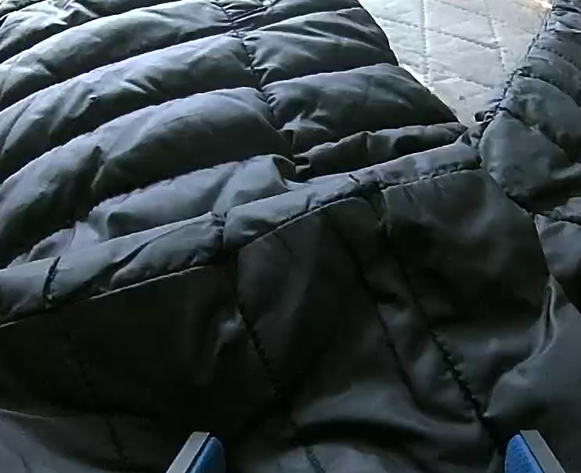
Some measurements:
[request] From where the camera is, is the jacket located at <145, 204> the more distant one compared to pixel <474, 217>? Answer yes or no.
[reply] yes
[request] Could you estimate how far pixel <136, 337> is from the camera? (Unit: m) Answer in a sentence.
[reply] Along the camera's viewing axis, pixel <136, 337> is 0.120 metres out.
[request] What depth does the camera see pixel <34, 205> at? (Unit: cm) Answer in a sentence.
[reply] Relative to the camera, pixel <34, 205> sits at a depth of 15.2 centimetres.
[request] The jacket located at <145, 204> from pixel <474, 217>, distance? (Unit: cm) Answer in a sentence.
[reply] The straight-line distance between the jacket located at <145, 204> and pixel <474, 217> is 10.1 centimetres.
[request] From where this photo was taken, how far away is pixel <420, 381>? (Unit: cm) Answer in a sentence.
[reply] The estimated depth of pixel <420, 381> from the camera is 11.6 centimetres.
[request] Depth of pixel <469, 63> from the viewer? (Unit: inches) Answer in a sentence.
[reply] The z-distance from the camera to pixel <469, 63> is 10.4 inches.
